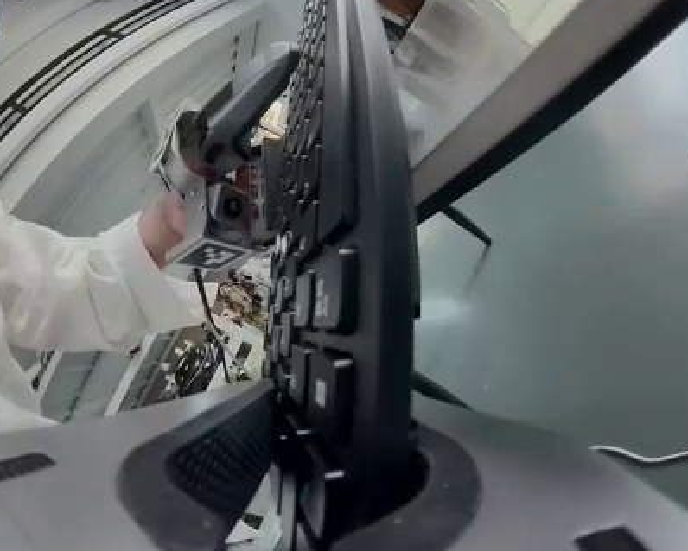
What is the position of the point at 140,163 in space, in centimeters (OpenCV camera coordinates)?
(-219.0, -123.5, 217.9)

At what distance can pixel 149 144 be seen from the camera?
2.127m

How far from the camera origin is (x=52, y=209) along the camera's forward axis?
4.190 ft

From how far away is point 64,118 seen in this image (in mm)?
942

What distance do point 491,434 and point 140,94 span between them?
8.028 ft

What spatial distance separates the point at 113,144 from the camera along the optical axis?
1.632 metres

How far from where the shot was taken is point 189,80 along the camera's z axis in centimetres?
214.2

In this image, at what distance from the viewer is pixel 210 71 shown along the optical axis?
2.403 metres

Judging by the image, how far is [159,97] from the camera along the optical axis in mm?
1875

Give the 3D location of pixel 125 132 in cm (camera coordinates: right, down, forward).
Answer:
(-199.0, -134.3, 170.1)

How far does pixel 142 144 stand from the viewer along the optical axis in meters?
2.040

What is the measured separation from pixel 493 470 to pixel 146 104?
9.318 feet

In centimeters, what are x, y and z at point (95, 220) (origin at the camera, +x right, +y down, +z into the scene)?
(-247.9, -53.8, 189.0)

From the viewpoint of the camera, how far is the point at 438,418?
0.353 ft
